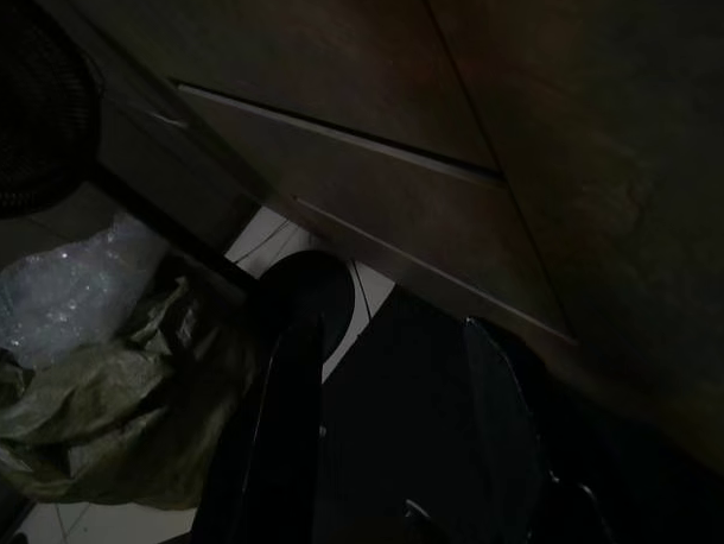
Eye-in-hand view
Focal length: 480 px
Estimate how far from the lens point [21, 32] is. Answer in a sentence.
Looking through the camera, point [21, 32] is about 0.552 m away.

Please tell me whether point [286, 48] or point [393, 58] is farther from the camera. Answer in a sentence.
Of point [286, 48] and point [393, 58], the one sitting further away is point [286, 48].

Which is farther from the spot the photo was taken from, point [107, 362] or point [405, 50]? Answer in a sentence.
Of point [107, 362] and point [405, 50], the one with the larger depth is point [107, 362].

How far is point [393, 58] away from point [405, 50]? Answer in a sentence.
The direct distance between point [393, 58] and point [405, 50] works out to 0.013 m.

Taking depth into account, what's the distance between point [107, 362] and point [21, 32]? Answer in a sentence.
From point [107, 362] to point [21, 32] it is 0.480 m.

Is point [707, 285] farther from the camera than point [121, 220]? Reply YES or NO.
NO

I'd like to know the distance between point [121, 220] and point [286, 48]. Answer in a sentence.
The estimated distance from point [286, 48] to point [121, 220] is 0.706 m.

